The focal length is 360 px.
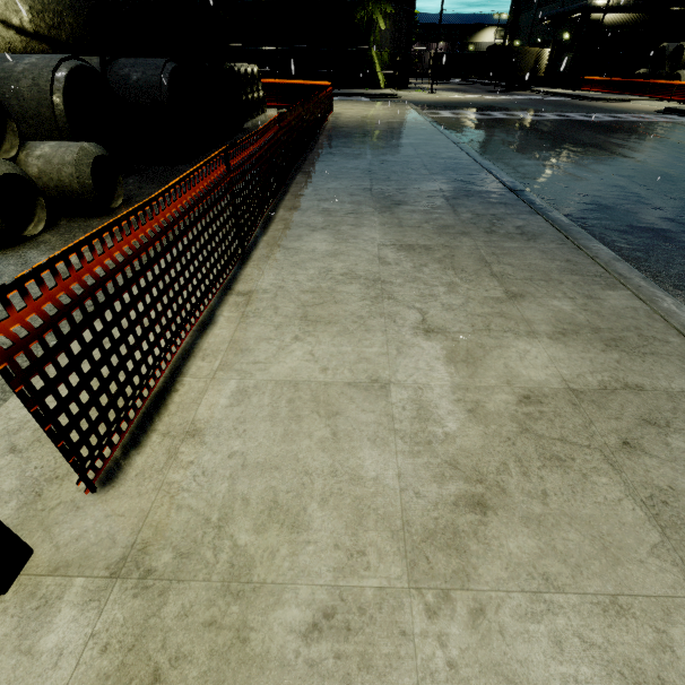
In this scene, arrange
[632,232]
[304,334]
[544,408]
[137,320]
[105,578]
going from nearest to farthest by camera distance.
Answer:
[105,578], [137,320], [544,408], [304,334], [632,232]

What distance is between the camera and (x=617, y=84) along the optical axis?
1275 inches

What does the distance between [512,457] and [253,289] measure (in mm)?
2655

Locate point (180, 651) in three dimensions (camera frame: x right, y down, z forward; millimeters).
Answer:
(-611, 1165, 1380)

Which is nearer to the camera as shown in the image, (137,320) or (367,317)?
(137,320)

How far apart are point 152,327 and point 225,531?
4.42 feet

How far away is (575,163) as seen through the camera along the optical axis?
9677 mm

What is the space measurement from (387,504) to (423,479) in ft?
0.82

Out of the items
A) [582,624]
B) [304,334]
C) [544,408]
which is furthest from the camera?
[304,334]

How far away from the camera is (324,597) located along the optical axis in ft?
4.97

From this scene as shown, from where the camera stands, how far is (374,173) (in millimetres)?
7413

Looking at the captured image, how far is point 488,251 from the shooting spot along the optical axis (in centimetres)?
433

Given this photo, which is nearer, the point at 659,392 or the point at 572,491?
the point at 572,491

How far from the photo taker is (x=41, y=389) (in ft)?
5.01

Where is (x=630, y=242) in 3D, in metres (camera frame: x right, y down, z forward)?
(4.27, -1.49, 5.28)

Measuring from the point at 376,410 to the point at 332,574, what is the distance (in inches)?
38.4

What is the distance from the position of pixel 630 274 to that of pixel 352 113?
1617 cm

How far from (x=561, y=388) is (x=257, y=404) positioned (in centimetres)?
208

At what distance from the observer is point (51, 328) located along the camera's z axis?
156cm

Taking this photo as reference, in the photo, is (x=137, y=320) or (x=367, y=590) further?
(x=137, y=320)

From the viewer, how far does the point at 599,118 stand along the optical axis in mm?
18704

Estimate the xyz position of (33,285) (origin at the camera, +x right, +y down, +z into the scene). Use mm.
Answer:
(-3287, -610, 3908)

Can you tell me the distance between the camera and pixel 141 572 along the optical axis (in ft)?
5.23
